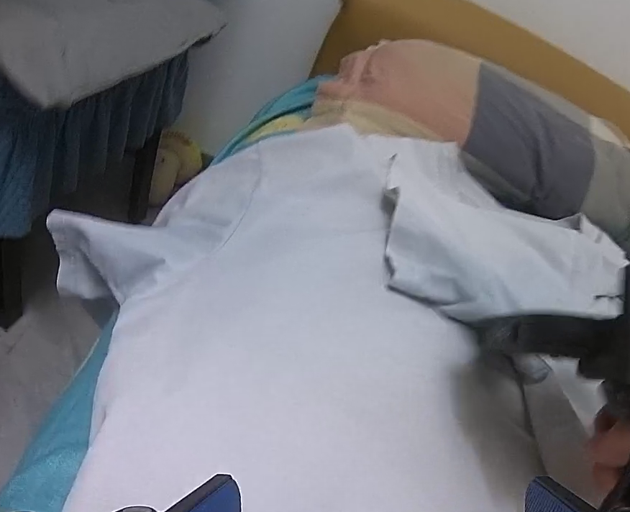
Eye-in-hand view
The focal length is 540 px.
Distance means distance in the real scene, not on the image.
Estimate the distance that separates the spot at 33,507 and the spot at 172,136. It comes to 0.957 metres.
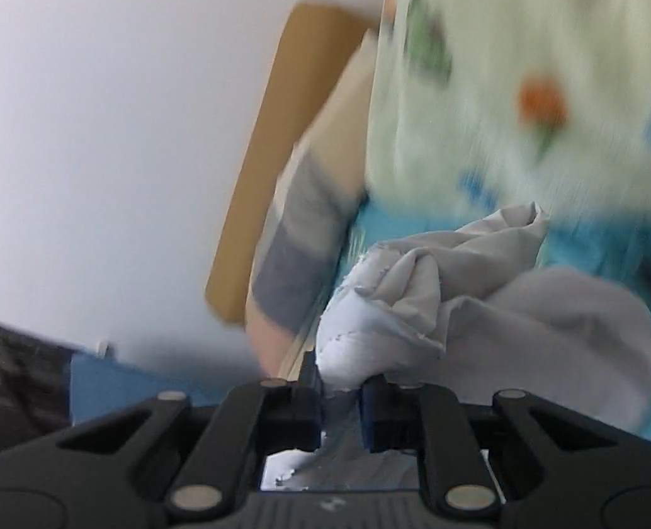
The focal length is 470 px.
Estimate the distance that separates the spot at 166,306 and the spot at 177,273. It comes to 0.122 metres.
